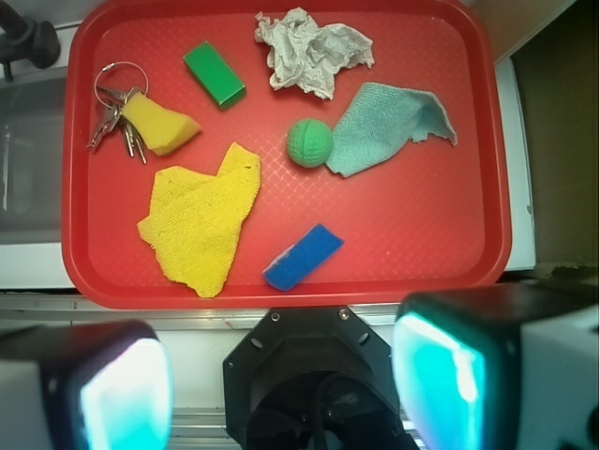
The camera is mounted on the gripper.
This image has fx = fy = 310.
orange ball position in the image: Orange ball not found.
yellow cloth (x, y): (199, 218)
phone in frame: No.
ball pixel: (309, 142)
